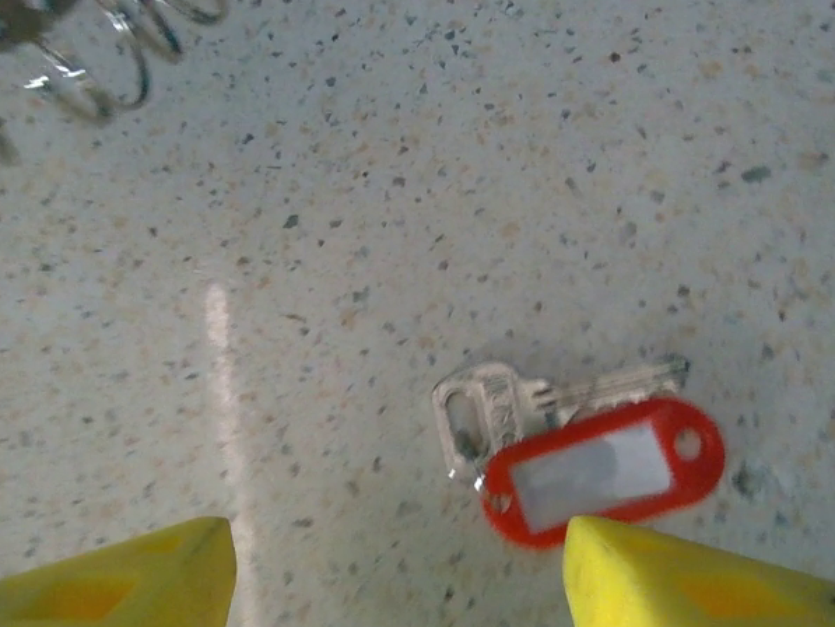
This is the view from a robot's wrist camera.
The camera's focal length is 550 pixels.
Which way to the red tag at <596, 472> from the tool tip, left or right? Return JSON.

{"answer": "right"}

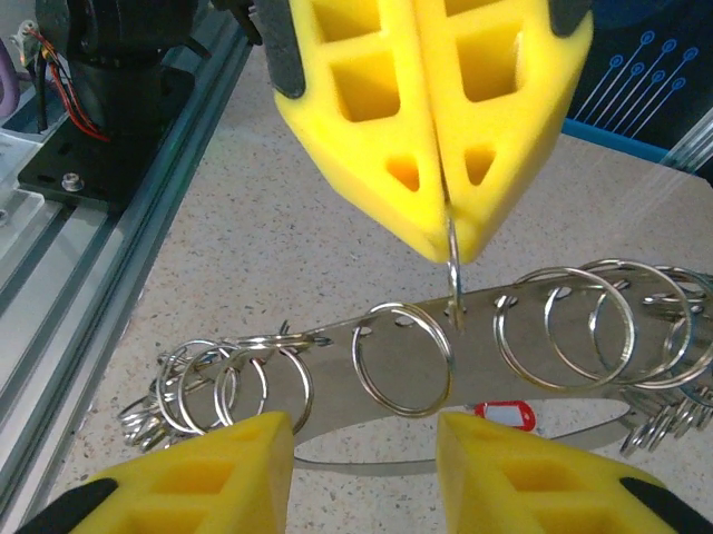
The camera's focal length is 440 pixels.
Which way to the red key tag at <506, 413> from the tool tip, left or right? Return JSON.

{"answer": "right"}

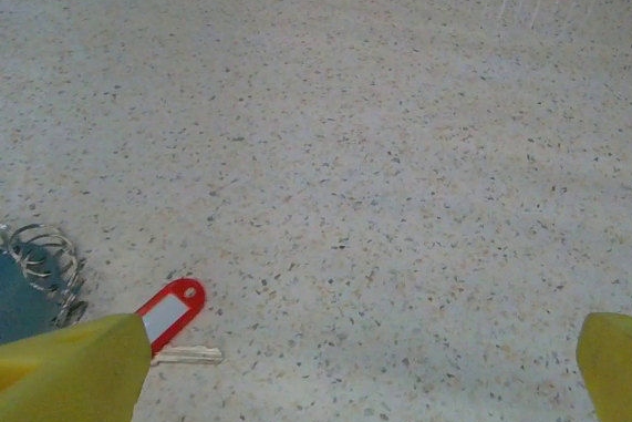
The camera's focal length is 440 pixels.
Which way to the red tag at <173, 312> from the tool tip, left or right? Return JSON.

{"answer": "left"}

